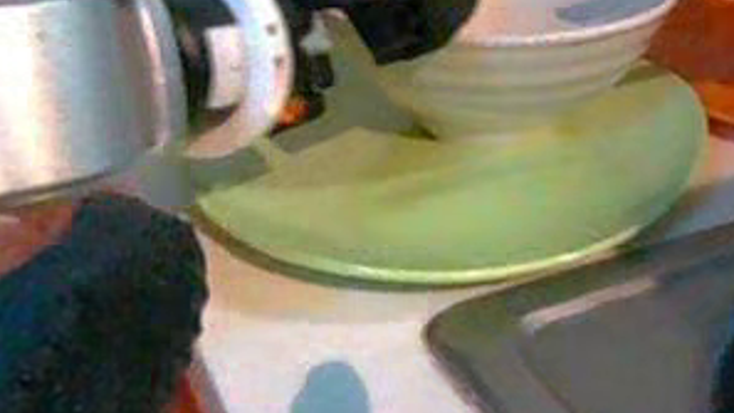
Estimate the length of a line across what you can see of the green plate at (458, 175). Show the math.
Real size ≈ 19.8 cm
Endpoints: (196, 180), (690, 172)
Size in the image = sqrt((690 - 196)^2 + (180 - 172)^2) = 494 px
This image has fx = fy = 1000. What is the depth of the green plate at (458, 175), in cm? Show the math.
Depth = focal length * real size / size in the image = 1000 * 19.8 / 494 = 40.1 cm
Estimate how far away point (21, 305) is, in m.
0.077
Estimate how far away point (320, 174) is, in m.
0.411
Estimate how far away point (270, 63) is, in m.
0.292
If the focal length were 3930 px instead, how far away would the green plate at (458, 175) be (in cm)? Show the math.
Depth = focal length * real size / size in the image = 3930 * 19.8 / 494 = 157.5 cm
